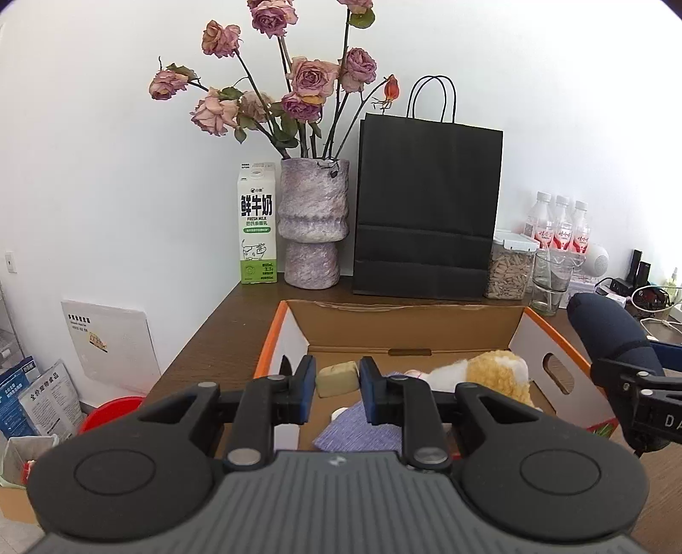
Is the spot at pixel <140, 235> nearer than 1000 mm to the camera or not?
yes

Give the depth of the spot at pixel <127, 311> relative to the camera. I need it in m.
Somewhere near 0.792 m.

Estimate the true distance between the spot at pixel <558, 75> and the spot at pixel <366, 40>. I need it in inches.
About 18.2 in.

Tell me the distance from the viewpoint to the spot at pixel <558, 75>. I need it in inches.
Depth: 19.3 in.

